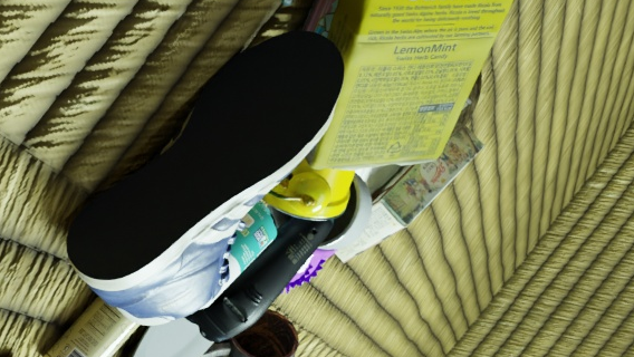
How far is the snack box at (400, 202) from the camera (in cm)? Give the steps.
Opposite edges: (335, 255), (476, 137)
Actual span across the view: about 19.9 cm
Apparent span = sqrt((476 - 335)^2 + (255 - 137)^2) = 184 px
Focal length: about 1020 px
Distance from the camera = focal length * actual span / apparent span = 1020 * 19.9 / 184 = 110.3 cm
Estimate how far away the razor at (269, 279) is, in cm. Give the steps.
Opposite edges: (330, 219), (209, 341)
Actual span across the view: about 14.7 cm
Apparent span = sqrt((330 - 209)^2 + (341 - 219)^2) = 172 px
Distance from the camera = focal length * actual span / apparent span = 1020 * 14.7 / 172 = 87.2 cm
